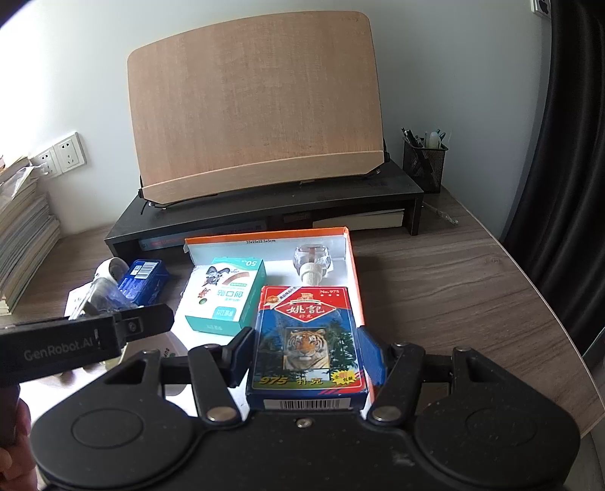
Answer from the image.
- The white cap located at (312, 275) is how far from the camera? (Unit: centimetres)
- About 33.7 cm.
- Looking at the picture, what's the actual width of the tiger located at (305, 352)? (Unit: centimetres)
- About 2.1 cm.
